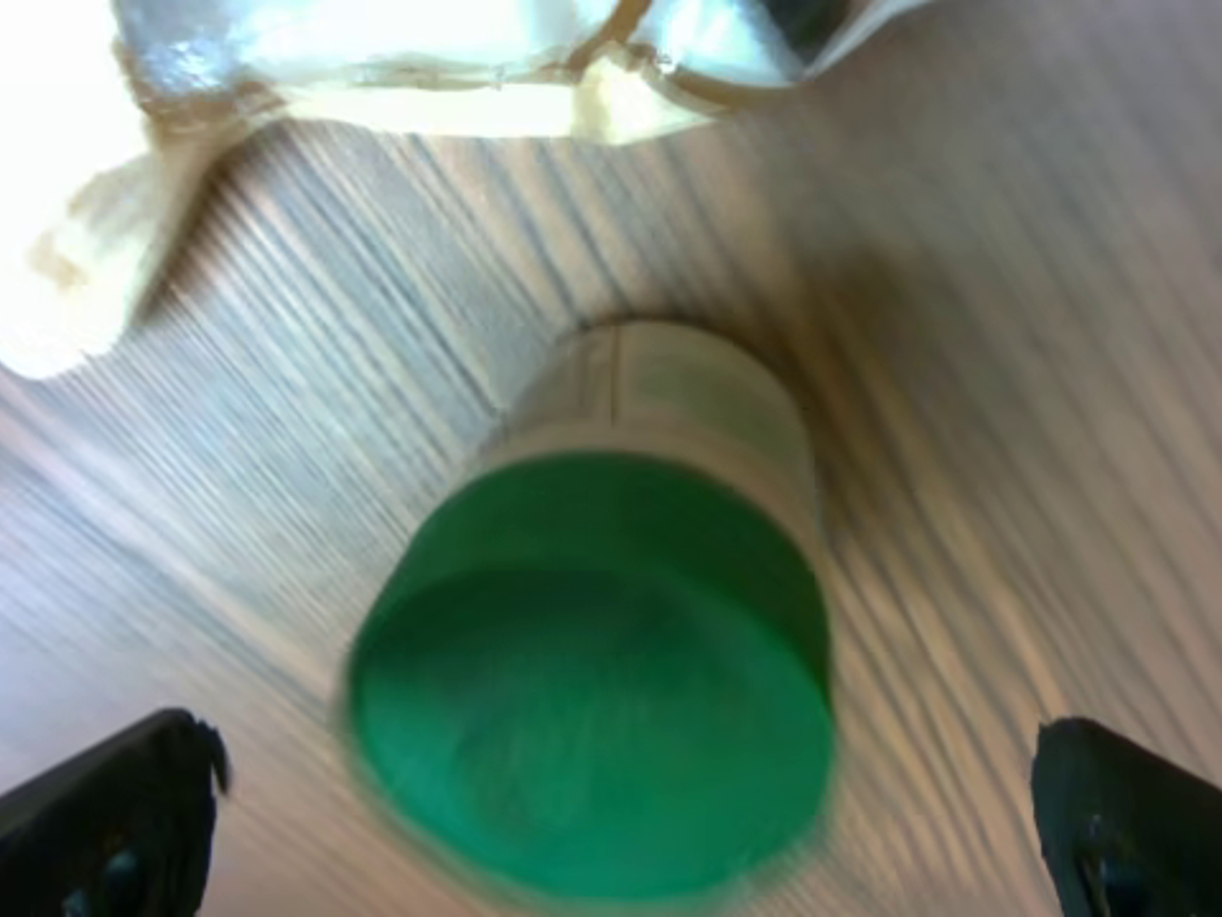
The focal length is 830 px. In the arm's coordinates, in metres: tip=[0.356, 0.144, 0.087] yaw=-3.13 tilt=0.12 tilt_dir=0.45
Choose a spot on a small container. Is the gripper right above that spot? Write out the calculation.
Small container: pixel (589, 676)
Going straight down, the gripper lands at: (649, 711)
Gap right in the image ≈ -0.007 m
Gap up in the image ≈ 0.005 m
Image right, in the arm's axes = (cos(yaw), sin(yaw)) = (cos(-3.13), sin(-3.13)) = (-1.000, -0.012)
Image up, in the arm's axes = (-sin(yaw), cos(yaw)) = (0.012, -1.000)
Move = gap right × image right + gap up × image up = -0.007 × (-1.000, -0.012) + 0.005 × (0.012, -1.000) = (0.007, -0.005) m
Target = tip + move = (0.356, 0.144) + (0.007, -0.005) = (0.363, 0.139) m
Length of the move = √(0.007² + (-0.005)²) = 0.009 m
Lined up (within 0.02 m)? 0.009 < 0.02, so yes
